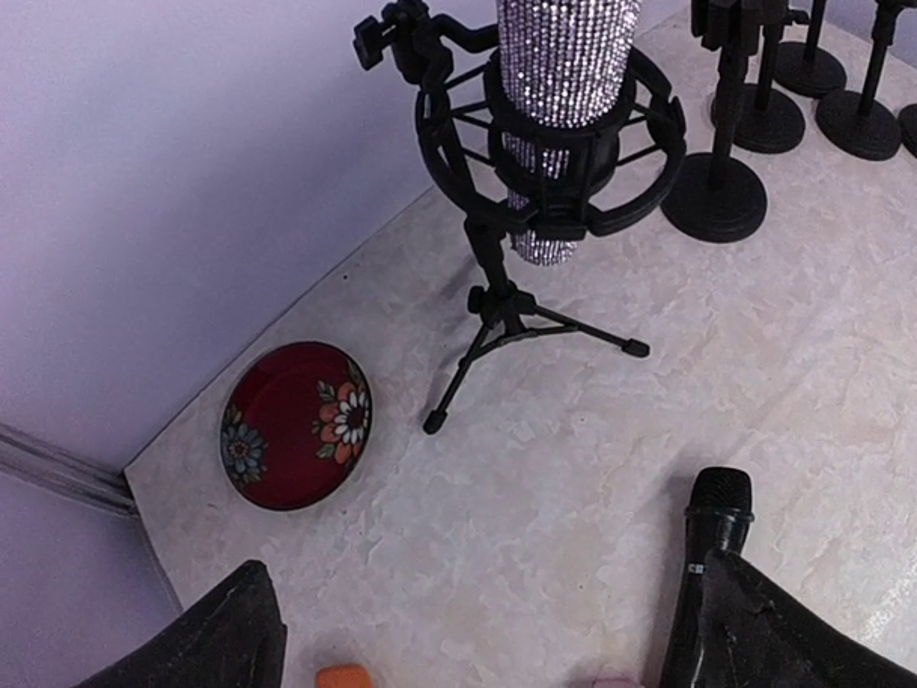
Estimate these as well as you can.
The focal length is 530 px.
Input: A person stands across from the camera looking straight at it. To that person, is the sparkly purple microphone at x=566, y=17 on the right or left side of the red flowered disc?
[1] left
[2] right
Output: [1] left
Input: Suppose someone at the camera is told the sparkly purple microphone is rightward of the red flowered disc. Were they told the truth?
[1] yes
[2] no
Output: [1] yes
